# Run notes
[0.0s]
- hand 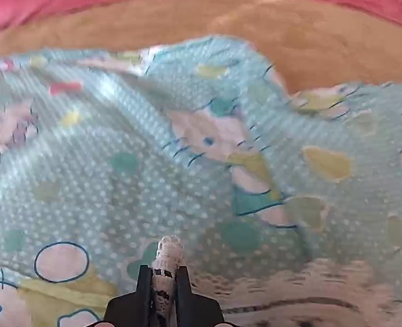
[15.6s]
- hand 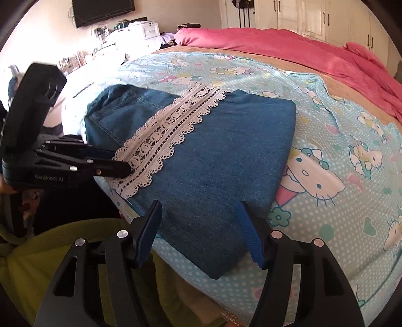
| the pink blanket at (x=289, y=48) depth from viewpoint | 471 mm |
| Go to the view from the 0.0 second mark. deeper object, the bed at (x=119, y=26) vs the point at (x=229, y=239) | the bed at (x=119, y=26) |
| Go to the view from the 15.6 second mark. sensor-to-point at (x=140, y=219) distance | 89 mm |
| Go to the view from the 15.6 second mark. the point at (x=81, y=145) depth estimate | 151 mm |
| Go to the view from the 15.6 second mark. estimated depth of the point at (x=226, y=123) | 179 mm |
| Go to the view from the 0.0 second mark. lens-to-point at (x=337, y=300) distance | 121 mm |
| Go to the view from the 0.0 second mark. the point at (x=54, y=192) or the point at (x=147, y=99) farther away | the point at (x=147, y=99) |
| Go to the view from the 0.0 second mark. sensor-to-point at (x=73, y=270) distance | 133 mm |
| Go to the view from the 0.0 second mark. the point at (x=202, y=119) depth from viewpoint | 207 mm |
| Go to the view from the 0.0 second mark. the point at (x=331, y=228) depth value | 148 mm |
